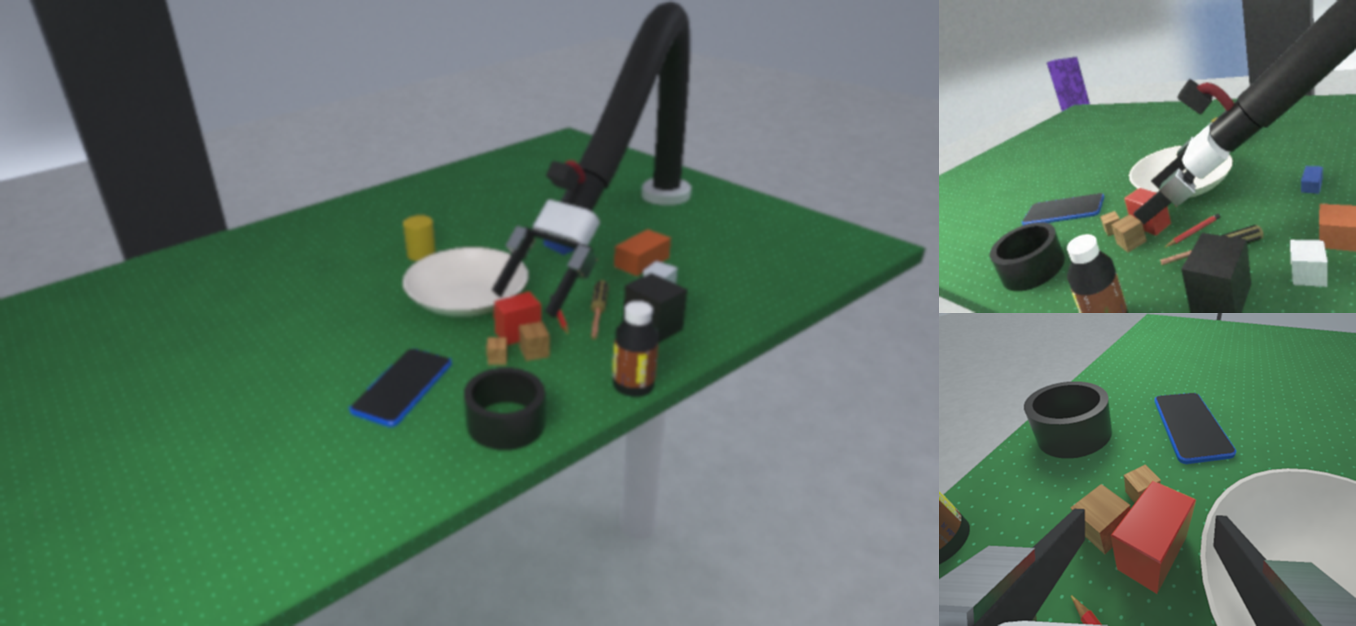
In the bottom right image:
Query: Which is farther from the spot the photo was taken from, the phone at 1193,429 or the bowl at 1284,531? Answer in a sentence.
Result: Looking at the phone at 1193,429 and the bowl at 1284,531, the one further back is the phone.
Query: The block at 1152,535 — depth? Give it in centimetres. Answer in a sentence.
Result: The depth of the block at 1152,535 is 15 centimetres.
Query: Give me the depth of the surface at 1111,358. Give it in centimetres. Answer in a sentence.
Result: From the viewpoint of this photo, the surface at 1111,358 is 48 centimetres away.
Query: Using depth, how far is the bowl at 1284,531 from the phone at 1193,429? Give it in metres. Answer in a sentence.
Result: Between the bowl at 1284,531 and the phone at 1193,429, the distance is 0.16 metres.
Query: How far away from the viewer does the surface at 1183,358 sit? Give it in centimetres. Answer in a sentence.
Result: The surface at 1183,358 sits 49 centimetres from the camera.
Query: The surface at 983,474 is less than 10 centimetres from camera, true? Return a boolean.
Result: False
